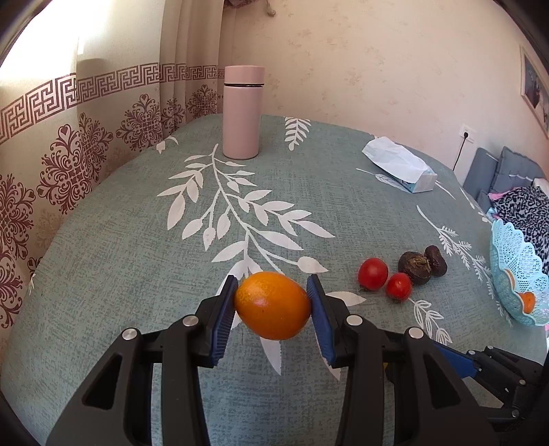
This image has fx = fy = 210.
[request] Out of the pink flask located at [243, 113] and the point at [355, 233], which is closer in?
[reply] point at [355, 233]
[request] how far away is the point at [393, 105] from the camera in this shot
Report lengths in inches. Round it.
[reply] 34
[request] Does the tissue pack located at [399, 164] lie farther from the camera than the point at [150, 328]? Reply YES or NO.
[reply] YES
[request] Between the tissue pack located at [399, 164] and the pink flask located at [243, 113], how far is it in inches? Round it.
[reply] 11
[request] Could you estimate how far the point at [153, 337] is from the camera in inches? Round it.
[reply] 3
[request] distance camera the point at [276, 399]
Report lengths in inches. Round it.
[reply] 4
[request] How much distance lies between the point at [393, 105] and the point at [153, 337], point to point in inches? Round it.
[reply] 50
